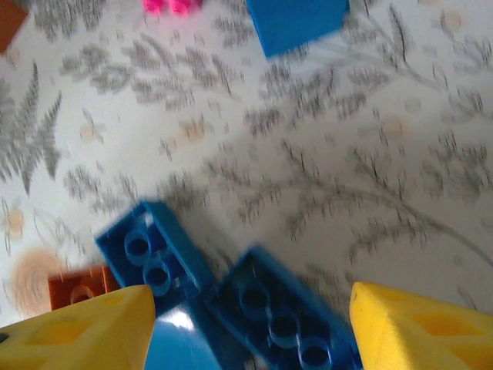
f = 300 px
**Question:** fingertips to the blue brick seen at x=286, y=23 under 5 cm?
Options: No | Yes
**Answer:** No

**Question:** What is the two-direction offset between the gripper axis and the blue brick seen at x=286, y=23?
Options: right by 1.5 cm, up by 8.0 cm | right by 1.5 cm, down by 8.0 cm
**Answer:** right by 1.5 cm, up by 8.0 cm

